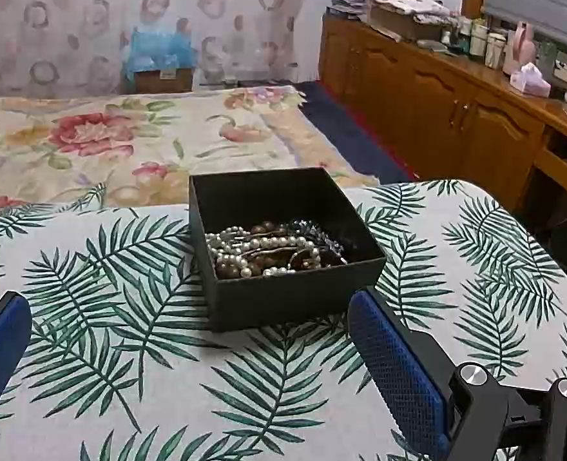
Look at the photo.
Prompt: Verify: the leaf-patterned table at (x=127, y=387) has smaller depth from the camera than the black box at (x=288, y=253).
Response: Yep.

